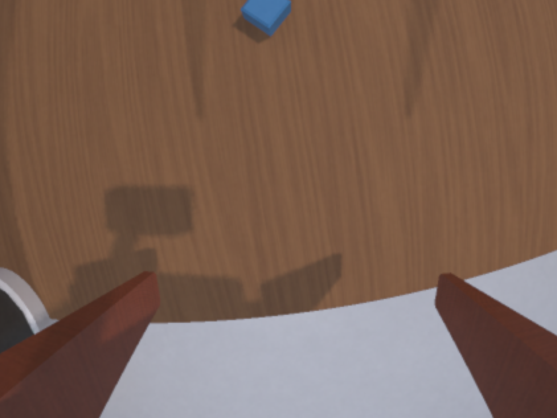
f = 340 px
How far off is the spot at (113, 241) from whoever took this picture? That's 8.2 inches.
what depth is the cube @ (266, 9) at Estimated at 6.0 inches.
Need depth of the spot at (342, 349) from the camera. It's roughly 43.5 inches from the lens.
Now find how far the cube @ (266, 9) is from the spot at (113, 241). That's roughly 6.8 inches.
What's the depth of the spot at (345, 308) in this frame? Its depth is about 41.8 inches.
